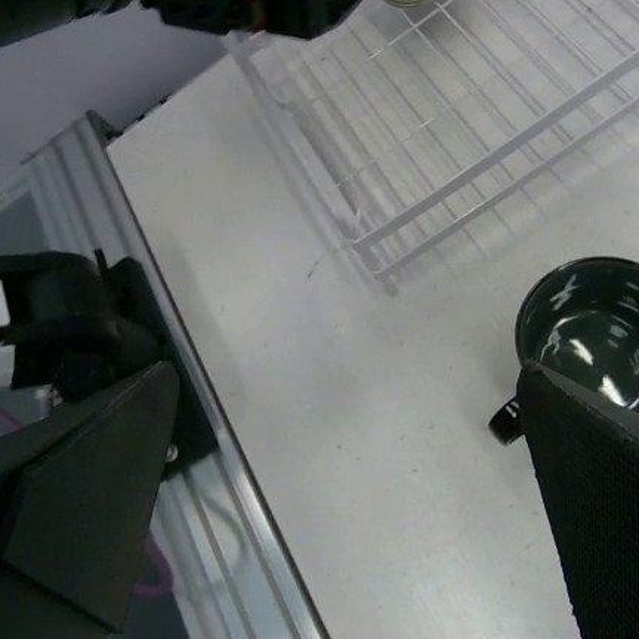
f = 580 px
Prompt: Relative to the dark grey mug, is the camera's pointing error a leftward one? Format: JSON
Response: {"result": "yes"}

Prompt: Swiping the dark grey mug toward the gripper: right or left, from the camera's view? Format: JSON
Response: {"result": "left"}

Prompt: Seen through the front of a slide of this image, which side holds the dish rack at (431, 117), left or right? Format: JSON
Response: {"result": "right"}

